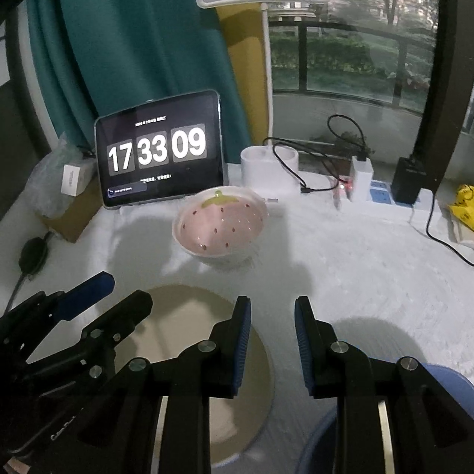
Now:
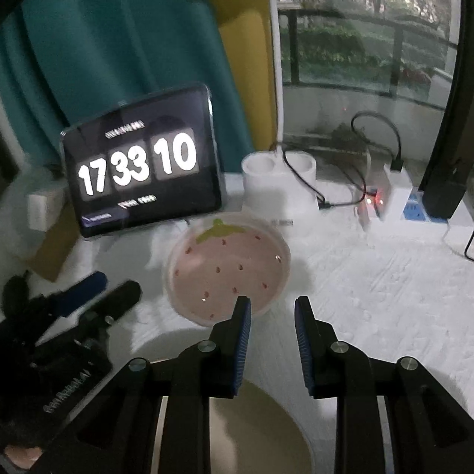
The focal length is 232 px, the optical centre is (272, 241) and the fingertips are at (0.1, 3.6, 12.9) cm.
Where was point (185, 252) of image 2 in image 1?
[192, 213]
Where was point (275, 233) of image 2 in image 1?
[262, 203]
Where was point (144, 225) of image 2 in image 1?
[160, 198]
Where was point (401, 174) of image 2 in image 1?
[366, 163]
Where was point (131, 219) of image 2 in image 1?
[149, 192]
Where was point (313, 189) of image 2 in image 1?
[296, 175]
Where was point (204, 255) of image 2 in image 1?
[206, 218]
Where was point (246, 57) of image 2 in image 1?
[248, 71]
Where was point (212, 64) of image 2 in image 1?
[222, 75]
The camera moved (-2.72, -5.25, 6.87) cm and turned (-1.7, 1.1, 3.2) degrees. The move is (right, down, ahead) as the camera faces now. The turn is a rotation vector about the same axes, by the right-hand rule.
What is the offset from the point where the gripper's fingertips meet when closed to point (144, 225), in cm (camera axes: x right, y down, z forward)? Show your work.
Same point in image 1: (160, 198)
Lens distortion: too large to triangulate
Depth ≈ 29.5 cm
Right of the camera ≈ -18.1 cm
Down from the camera ≈ -2.4 cm
Offset = (right, down, depth) − fingertips = (-18.1, -2.4, 29.5) − (0.1, 3.6, 12.9) = (-18.2, -6.0, 16.6) cm
Is that point where the fingertips would close? no
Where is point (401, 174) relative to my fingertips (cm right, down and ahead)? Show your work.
Same point in image 1: (366, 163)
Lens distortion: too large to triangulate
Depth ≈ 23.3 cm
Right of the camera ≈ 15.2 cm
Down from the camera ≈ -7.8 cm
Offset = (right, down, depth) − fingertips = (15.2, -7.8, 23.3) − (0.1, 3.6, 12.9) = (15.1, -11.4, 10.4) cm
Is that point where the fingertips would close? no
